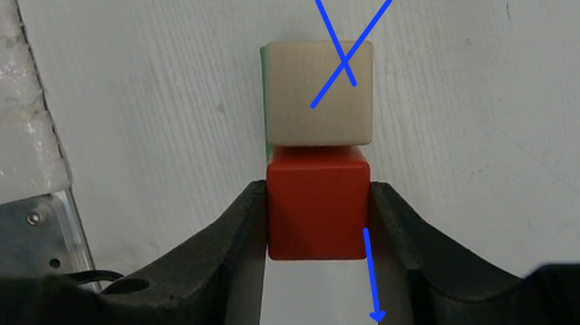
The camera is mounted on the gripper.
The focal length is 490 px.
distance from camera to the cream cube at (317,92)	0.14 m
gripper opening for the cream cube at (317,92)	0.03 m
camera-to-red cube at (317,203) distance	0.13 m
